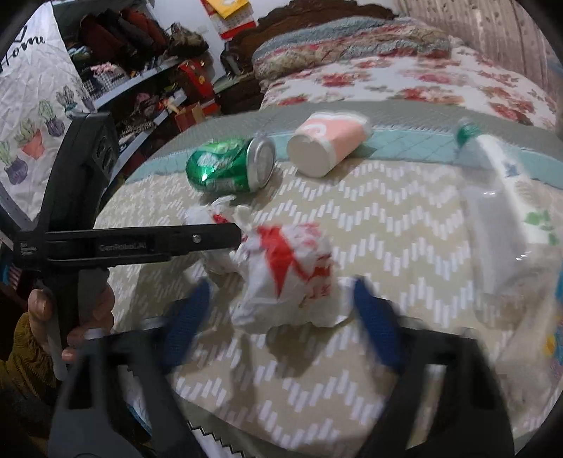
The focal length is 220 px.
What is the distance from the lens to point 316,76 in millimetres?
854

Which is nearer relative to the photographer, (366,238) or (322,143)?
(366,238)

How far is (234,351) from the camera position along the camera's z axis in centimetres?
14.0

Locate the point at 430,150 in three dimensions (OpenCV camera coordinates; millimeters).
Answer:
(185, -93, 211)

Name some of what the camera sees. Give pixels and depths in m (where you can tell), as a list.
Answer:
- pink paper cup (331,144): 0.204 m
- clear plastic bottle (499,198)
- dented green can (228,168): 0.215 m

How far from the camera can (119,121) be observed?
1.017 meters

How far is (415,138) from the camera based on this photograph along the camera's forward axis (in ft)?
0.770

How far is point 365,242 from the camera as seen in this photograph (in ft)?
0.540

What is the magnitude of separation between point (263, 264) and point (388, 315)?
0.218 feet

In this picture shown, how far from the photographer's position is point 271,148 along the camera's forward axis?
0.229m

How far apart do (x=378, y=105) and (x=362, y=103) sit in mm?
33

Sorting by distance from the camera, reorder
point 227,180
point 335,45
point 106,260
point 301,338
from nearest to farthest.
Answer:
1. point 106,260
2. point 301,338
3. point 227,180
4. point 335,45

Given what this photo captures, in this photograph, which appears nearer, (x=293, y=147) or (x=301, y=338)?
(x=301, y=338)

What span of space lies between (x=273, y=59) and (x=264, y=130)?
108.7 centimetres

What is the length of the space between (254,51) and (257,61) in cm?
49.9

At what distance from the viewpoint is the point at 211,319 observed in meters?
0.163

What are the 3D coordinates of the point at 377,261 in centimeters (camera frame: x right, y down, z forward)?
(7.2, 2.7, 15.1)

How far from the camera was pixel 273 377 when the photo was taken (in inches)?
4.75
